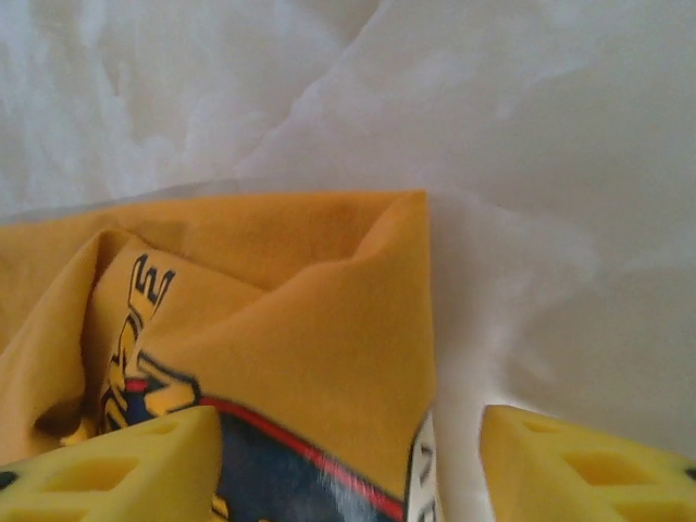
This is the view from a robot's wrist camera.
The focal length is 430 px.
The scene depth at the spot at pixel (3, 202) is 21.4 cm.
Seen from the camera, the spot at pixel (585, 265) lies at a depth of 8.5 cm.
Looking at the spot at pixel (659, 236) and the spot at pixel (109, 40), what sits nearer the lens is the spot at pixel (659, 236).
In camera coordinates, the spot at pixel (122, 42) has a depth of 14.2 cm.
In camera coordinates, the spot at pixel (172, 134) has a depth of 14.0 cm.
